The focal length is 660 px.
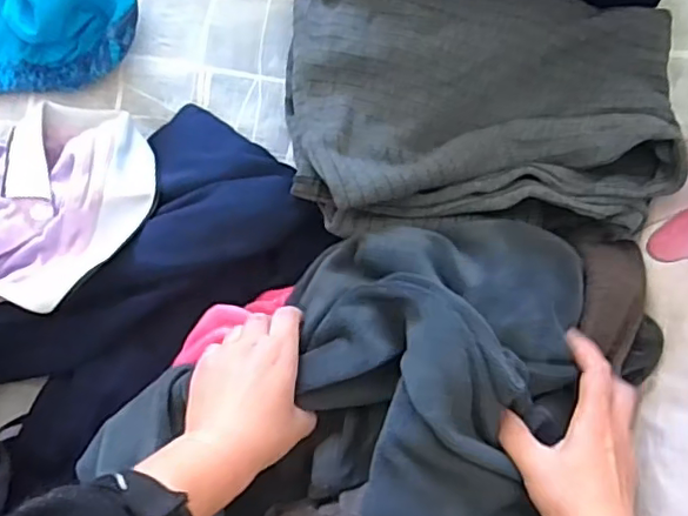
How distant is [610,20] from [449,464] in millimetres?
390

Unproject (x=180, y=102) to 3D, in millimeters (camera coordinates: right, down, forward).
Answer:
(-137, -131, 569)

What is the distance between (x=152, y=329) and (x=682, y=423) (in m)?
0.402

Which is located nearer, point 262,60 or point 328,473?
point 328,473

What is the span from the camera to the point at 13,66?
1.830 ft

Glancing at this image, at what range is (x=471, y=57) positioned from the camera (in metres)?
0.507

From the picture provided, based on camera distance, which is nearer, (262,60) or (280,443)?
(280,443)

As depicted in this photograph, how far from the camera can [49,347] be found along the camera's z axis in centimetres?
50.2

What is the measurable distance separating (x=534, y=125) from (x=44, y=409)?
0.445m

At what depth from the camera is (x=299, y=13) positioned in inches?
20.66

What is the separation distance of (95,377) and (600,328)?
382 mm

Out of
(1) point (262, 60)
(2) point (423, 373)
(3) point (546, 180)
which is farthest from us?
(1) point (262, 60)

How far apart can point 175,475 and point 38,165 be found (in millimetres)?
296

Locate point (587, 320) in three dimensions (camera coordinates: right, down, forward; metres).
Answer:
(0.175, 0.045, 0.467)

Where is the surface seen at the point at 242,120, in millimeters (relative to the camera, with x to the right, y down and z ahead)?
(-85, -117, 570)

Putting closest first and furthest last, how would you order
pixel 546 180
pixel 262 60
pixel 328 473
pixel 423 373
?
pixel 423 373
pixel 328 473
pixel 546 180
pixel 262 60

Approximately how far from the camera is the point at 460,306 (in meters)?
0.419

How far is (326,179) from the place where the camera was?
0.478m

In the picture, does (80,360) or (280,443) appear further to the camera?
(80,360)

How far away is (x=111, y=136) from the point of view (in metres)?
0.519

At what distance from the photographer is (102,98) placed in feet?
1.874

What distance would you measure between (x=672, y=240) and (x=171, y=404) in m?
0.394

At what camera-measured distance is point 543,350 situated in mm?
436
